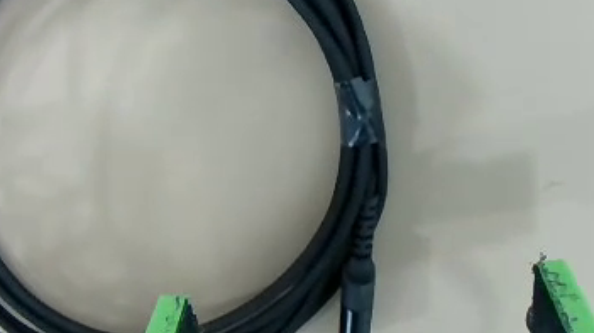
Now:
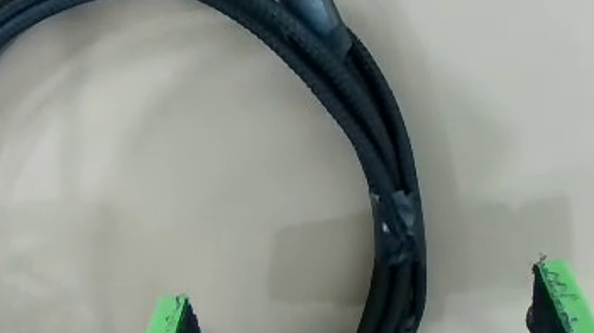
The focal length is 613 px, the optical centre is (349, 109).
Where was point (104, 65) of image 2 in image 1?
out of view
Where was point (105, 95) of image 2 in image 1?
[104, 8]
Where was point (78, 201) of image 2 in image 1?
[80, 104]
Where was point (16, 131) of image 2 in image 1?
[26, 44]
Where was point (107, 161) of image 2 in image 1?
[106, 66]
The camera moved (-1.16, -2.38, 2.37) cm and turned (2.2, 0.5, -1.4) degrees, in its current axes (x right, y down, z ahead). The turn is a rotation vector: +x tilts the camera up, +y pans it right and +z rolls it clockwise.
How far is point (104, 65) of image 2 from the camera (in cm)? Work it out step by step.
In image 1: out of view, so can't triangulate
Estimated depth ≈ 16.3 cm
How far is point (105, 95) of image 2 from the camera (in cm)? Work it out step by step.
In image 1: (104, 8)
Lens distortion: too large to triangulate
Estimated depth ≈ 16.4 cm
